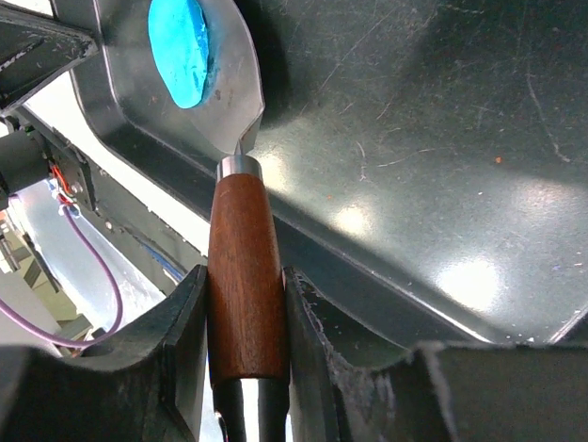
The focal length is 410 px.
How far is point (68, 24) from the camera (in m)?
0.278
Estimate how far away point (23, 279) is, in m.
1.677
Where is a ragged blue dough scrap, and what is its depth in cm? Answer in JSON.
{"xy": [177, 27], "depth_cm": 20.9}
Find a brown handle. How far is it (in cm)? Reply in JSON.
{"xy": [246, 314], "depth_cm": 11.4}
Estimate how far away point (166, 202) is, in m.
0.345
